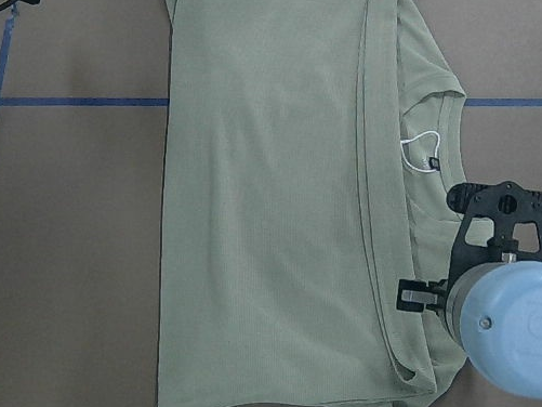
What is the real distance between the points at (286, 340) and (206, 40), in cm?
37.3
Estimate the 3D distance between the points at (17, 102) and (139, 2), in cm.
19.0
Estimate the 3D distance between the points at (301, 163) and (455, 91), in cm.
20.5
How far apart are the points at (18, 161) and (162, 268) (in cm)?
21.5
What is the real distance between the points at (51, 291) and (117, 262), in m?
0.075
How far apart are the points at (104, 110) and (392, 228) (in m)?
0.368
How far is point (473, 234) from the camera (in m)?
0.825
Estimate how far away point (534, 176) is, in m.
0.864
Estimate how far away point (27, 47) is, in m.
0.924
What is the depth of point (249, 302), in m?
0.786
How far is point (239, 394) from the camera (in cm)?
75.6
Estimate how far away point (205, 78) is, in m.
0.894
